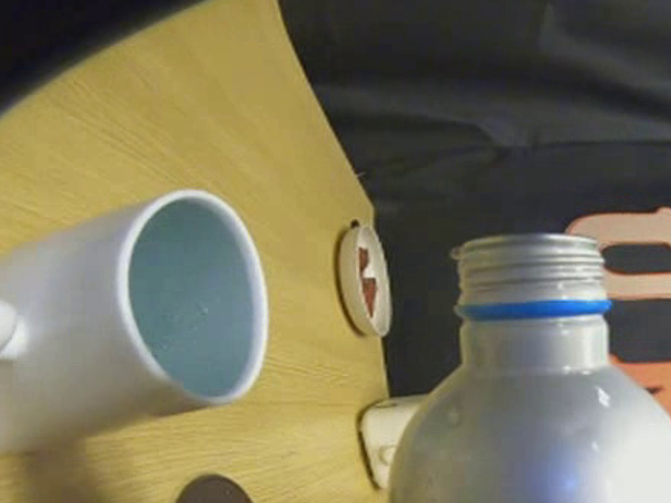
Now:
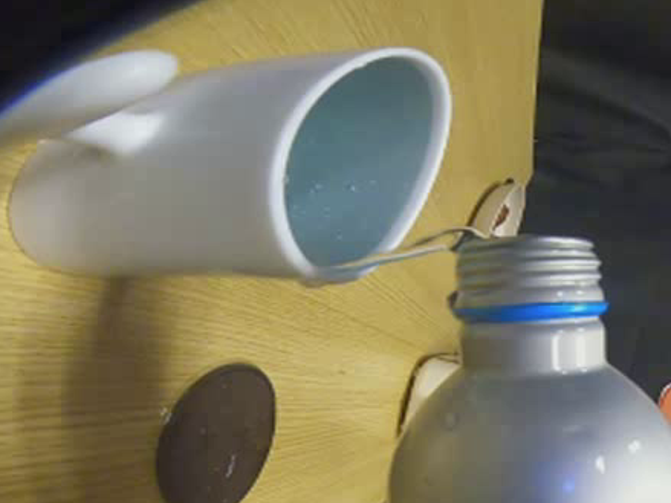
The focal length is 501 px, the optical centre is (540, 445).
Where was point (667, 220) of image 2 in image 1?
[519, 210]
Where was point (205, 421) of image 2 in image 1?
out of view
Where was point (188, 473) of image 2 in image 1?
out of view
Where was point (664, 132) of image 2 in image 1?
[484, 133]
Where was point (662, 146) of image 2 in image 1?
[488, 146]
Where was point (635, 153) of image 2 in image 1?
[467, 162]
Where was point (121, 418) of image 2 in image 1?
out of view
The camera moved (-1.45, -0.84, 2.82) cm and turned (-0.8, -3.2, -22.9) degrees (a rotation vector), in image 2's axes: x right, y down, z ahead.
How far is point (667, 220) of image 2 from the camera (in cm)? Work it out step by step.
In image 1: (519, 210)
Lens distortion: too large to triangulate
Depth ≈ 76.4 cm
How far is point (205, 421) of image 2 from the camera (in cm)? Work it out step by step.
In image 1: out of view, so can't triangulate
Depth ≈ 20.2 cm
